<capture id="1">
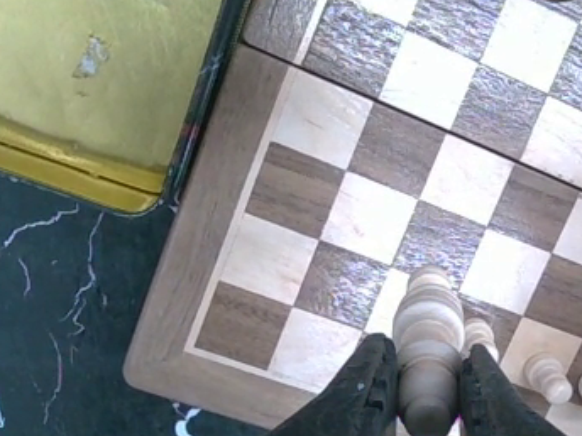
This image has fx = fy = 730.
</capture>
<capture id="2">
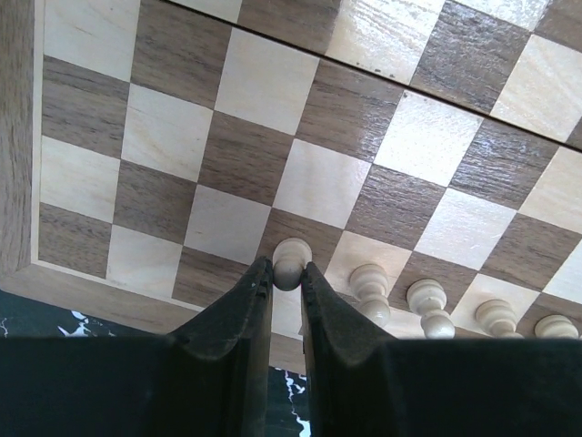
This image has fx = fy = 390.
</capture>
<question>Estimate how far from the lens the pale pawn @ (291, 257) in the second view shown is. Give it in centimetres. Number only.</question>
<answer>14.7</answer>
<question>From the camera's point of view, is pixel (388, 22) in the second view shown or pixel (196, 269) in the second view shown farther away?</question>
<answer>pixel (196, 269) in the second view shown</answer>
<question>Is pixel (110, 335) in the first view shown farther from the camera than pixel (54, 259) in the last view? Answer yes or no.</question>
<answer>Yes.</answer>
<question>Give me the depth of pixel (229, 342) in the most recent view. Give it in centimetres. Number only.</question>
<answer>7.4</answer>
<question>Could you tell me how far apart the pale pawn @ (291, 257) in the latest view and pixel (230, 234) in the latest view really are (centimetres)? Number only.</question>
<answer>3.1</answer>
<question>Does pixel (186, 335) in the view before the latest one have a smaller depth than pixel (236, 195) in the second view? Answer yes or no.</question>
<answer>No.</answer>
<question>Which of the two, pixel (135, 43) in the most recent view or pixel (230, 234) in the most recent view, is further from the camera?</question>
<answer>pixel (230, 234) in the most recent view</answer>
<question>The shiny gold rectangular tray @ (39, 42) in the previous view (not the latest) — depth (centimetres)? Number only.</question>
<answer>30.4</answer>
